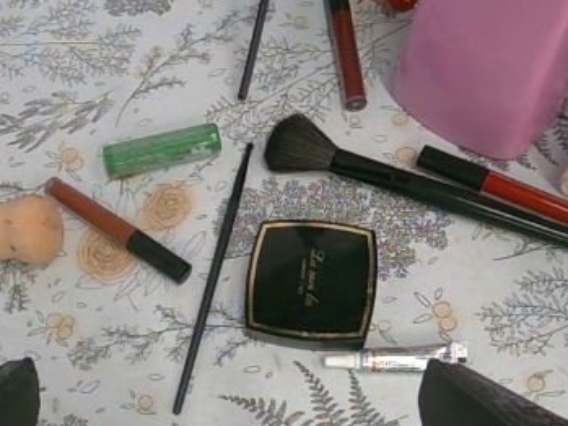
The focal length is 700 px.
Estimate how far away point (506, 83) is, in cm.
34.8
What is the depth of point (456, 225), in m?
0.384
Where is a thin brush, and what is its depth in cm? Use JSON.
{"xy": [300, 148], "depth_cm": 39.6}
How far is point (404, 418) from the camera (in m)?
0.350
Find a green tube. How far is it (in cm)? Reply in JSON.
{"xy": [132, 156], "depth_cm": 40.6}
